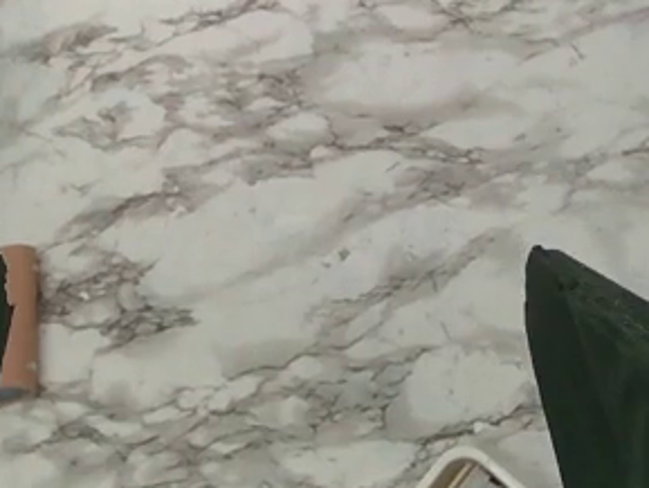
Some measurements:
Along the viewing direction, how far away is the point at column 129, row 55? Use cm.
About 68.7 centimeters.
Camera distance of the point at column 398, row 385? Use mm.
About 506 millimeters.
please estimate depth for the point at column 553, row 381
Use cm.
About 13.5 centimeters.
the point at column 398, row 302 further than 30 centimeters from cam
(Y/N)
Y.
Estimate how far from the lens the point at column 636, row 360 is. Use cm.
About 10.1 centimeters.
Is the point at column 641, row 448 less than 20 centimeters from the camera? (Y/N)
Y.
